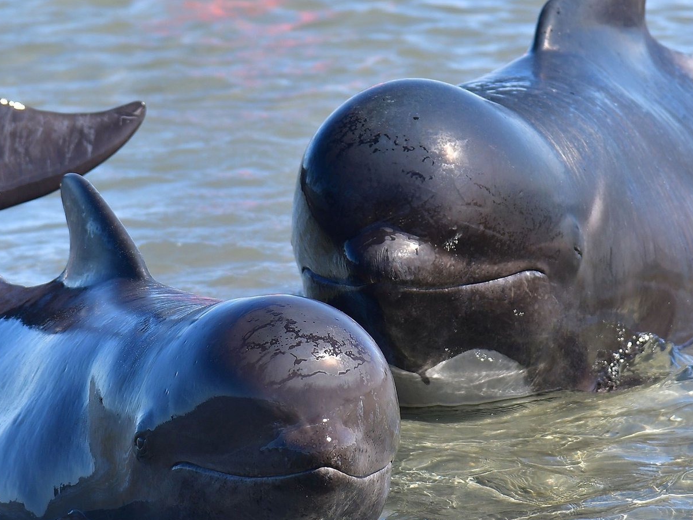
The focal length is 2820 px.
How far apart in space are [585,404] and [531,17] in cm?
1615

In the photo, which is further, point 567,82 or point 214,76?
point 214,76

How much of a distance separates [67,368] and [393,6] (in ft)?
62.6

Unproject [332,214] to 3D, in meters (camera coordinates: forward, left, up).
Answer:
(9.07, 0.04, 0.15)

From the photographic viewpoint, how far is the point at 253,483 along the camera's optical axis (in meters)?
6.93

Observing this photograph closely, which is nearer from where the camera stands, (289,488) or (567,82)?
(289,488)

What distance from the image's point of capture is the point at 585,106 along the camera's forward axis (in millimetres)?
11150

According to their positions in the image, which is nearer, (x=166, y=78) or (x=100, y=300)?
(x=100, y=300)

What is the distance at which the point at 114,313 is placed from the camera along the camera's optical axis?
8527 millimetres

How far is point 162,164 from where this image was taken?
17.8 meters

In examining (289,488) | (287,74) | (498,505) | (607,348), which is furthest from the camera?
(287,74)

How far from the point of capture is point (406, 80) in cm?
933

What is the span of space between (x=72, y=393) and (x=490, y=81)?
364 centimetres

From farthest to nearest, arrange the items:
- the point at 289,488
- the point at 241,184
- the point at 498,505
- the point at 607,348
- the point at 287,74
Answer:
the point at 287,74
the point at 241,184
the point at 607,348
the point at 498,505
the point at 289,488

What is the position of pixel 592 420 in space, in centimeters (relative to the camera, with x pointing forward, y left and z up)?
(999, -87, -57)

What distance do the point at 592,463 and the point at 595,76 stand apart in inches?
119

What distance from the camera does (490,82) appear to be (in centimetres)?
1138

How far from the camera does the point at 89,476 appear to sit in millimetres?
7901

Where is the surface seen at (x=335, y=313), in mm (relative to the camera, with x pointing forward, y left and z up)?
(7212, 29, -137)

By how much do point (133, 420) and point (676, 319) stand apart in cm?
414

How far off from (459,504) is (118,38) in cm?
1695

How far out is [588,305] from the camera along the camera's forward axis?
1015 cm

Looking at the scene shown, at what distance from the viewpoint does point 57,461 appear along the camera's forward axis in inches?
322
